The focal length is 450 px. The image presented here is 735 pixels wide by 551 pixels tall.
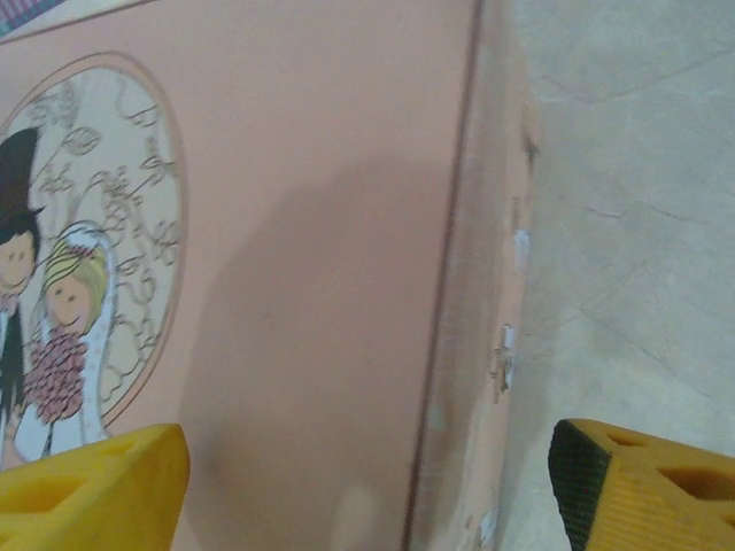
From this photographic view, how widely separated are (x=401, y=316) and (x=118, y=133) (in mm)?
99

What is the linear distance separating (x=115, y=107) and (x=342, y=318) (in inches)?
3.80

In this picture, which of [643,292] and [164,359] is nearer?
[164,359]

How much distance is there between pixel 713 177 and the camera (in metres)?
0.132

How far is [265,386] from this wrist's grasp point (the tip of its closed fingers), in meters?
0.025

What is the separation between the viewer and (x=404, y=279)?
0.084 metres

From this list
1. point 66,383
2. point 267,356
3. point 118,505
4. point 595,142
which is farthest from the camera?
point 595,142

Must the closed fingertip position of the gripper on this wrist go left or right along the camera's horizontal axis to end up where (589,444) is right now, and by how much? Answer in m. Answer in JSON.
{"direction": "right", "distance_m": 0.038}

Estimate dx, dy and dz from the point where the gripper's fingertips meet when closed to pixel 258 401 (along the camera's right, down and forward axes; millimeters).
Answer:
(-23, -9, 1)

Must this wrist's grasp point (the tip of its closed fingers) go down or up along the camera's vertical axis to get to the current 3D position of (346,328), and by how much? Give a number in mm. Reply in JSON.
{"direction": "up", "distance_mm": 25}

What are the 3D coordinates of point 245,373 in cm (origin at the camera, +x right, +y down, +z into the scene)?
(-2.5, 2.1, 9.6)

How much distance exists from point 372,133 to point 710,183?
0.108 meters

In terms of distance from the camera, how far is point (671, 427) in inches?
5.08

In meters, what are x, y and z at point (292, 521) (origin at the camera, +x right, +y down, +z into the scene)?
(-0.013, 0.047, 0.086)

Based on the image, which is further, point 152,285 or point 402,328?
point 152,285

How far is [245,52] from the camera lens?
11.2 cm

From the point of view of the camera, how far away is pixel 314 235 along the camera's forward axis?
9.4 centimetres

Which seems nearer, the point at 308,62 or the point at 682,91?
the point at 308,62

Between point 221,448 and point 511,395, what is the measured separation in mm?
95

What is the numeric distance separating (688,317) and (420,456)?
102 mm

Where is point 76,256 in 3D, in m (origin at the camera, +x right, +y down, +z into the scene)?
(-0.080, -0.006, 0.125)

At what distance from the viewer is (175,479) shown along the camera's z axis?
0.089 m

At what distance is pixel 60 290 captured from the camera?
0.414ft

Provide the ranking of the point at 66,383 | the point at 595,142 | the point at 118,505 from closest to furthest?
the point at 118,505, the point at 66,383, the point at 595,142

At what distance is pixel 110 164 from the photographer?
125 mm

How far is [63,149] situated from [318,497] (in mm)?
125

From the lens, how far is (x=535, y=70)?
15.9 centimetres
